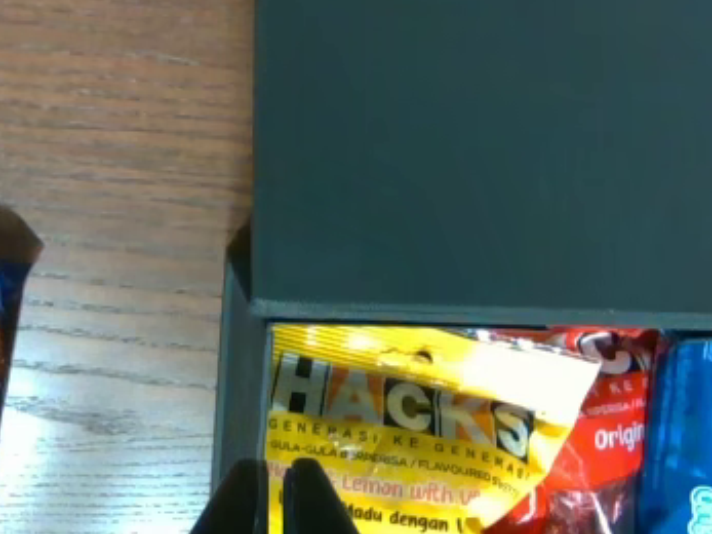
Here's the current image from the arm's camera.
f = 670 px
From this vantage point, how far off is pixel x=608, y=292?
7.3 inches
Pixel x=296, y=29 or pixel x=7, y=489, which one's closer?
Pixel x=296, y=29
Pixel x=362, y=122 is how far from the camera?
7.0 inches
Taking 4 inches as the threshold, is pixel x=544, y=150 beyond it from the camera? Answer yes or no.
Yes
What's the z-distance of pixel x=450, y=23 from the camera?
7.6 inches
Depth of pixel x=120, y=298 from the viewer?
9.0 inches
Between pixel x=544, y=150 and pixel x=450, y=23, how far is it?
1.8 inches
